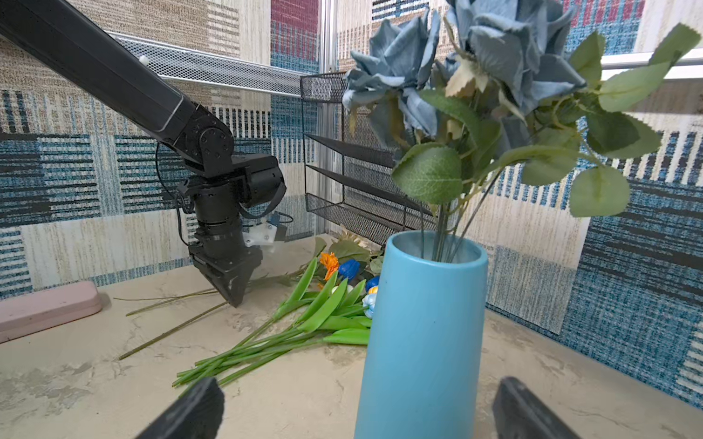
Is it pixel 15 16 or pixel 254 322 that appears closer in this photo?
pixel 15 16

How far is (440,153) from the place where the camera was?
0.644 ft

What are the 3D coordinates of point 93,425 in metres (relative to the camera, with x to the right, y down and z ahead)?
(-0.263, 0.197, 0.326)

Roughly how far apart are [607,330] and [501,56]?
1.655ft

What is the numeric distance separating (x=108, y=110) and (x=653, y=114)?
34.09 inches

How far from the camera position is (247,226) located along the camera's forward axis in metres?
0.517

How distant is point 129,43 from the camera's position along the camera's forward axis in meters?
0.545

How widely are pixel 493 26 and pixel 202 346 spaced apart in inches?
18.57

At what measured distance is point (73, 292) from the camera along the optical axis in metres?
0.501

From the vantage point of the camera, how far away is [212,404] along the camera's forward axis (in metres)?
0.091

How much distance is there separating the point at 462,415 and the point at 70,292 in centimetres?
58.8

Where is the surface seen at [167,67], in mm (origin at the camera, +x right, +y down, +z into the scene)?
(-339, -263, 589)

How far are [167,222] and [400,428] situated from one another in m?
0.656

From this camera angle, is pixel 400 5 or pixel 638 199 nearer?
pixel 638 199

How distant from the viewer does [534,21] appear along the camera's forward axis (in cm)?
15.8

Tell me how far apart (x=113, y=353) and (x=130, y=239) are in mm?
300

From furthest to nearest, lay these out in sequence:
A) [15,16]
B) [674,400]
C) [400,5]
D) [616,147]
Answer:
[400,5] > [674,400] > [15,16] > [616,147]

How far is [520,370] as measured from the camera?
1.404 ft

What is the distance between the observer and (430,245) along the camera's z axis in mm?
247

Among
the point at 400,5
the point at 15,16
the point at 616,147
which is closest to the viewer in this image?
the point at 616,147

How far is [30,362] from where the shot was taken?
400mm

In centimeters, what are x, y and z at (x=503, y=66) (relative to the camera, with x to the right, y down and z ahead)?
(8.2, -7.7, 16.7)

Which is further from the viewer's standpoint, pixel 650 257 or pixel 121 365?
pixel 650 257
